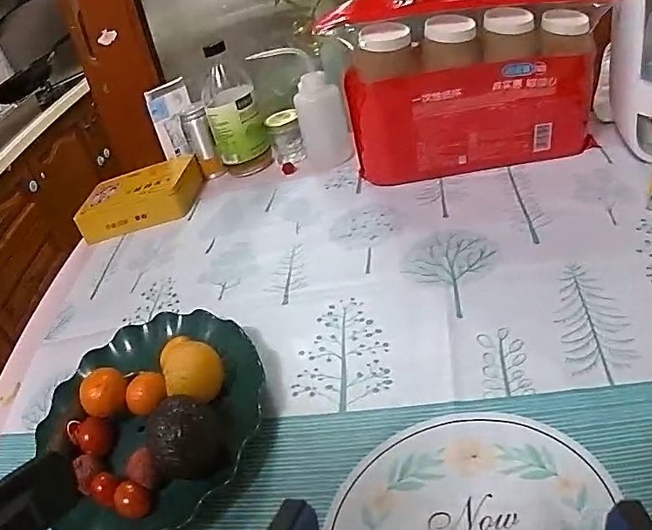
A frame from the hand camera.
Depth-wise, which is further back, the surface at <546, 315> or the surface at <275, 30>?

the surface at <275, 30>

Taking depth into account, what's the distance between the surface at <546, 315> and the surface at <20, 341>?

I get 0.628 meters.

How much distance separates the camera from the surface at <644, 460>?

Looks like 0.293 meters.

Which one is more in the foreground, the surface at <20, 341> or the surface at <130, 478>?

Looks like the surface at <130, 478>.

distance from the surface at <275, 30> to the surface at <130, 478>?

Looks like 0.644 meters.

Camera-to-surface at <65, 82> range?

Maybe 1.946 meters.

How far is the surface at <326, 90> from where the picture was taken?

Its depth is about 0.665 meters.

